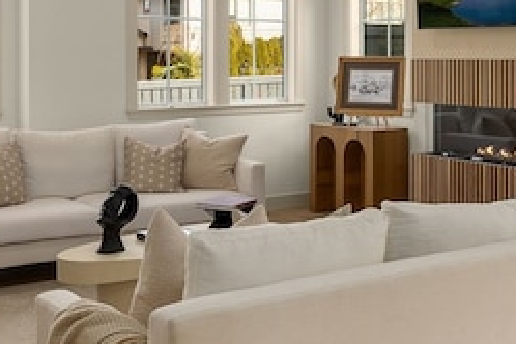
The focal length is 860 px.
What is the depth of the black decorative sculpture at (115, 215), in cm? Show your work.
Edge pixels: (127, 185), (104, 254)
Physical span: about 32.2 cm
Span in the image = sqrt((127 - 104)^2 + (254 - 185)^2) = 73 px
Depth = focal length * physical span / span in the image = 860 * 32.2 / 73 = 379.3 cm
